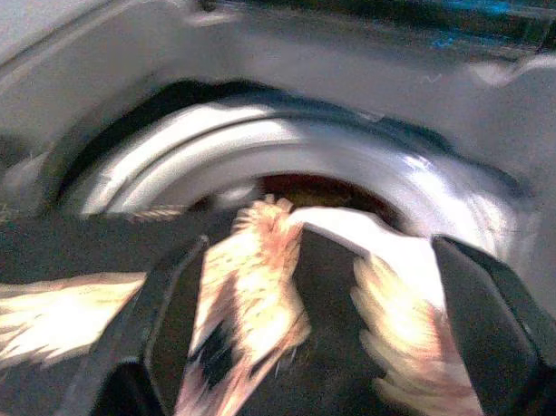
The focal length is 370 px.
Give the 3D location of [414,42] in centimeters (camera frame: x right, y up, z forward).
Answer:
(10.0, 12.2, 26.5)

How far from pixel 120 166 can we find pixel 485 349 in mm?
406

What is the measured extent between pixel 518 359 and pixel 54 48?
1.240 ft

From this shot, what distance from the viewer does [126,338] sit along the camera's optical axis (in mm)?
73

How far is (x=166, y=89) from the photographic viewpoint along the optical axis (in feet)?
1.365

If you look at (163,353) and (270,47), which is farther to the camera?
(270,47)

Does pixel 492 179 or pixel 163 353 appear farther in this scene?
pixel 492 179

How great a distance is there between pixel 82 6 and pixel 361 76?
0.861 ft

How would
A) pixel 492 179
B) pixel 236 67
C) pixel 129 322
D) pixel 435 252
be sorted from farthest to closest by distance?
pixel 236 67 → pixel 492 179 → pixel 435 252 → pixel 129 322

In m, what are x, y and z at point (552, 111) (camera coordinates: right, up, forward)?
(0.168, 0.059, 0.222)

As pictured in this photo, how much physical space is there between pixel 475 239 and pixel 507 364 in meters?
0.266

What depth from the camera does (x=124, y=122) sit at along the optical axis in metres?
0.399

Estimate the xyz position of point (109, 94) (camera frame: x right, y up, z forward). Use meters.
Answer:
(-0.170, 0.115, 0.369)

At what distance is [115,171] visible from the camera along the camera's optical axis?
0.410m

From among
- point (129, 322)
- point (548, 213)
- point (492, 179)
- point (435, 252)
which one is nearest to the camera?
point (129, 322)

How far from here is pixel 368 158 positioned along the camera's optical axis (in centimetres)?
39.3

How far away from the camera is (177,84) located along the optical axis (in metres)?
0.420

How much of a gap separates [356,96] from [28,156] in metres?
0.290

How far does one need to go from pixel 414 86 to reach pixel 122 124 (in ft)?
0.974

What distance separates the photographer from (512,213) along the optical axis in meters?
0.286

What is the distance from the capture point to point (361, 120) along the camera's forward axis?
351 mm

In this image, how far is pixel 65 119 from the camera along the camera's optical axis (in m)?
0.339

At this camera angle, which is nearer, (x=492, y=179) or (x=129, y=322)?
(x=129, y=322)
